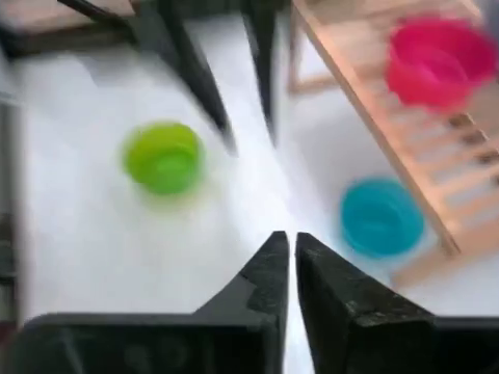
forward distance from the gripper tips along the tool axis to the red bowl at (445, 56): 34 cm
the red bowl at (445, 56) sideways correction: right 21 cm
